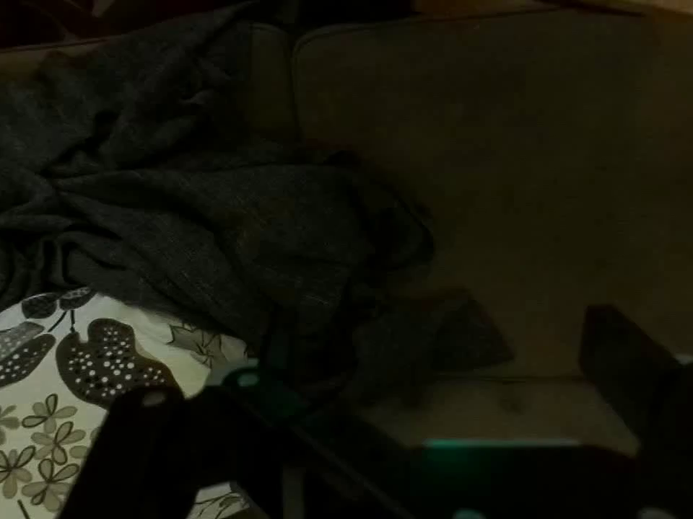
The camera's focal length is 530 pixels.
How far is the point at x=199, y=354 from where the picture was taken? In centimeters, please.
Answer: About 71.0 centimeters.
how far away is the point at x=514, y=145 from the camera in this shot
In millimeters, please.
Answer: About 744 millimeters.
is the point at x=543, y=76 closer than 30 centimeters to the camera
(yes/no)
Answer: No.
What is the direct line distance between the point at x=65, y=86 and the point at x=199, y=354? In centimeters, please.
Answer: About 44.7 centimeters.
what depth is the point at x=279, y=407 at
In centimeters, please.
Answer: About 10.7 centimeters.
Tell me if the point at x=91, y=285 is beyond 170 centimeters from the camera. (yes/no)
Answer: No.
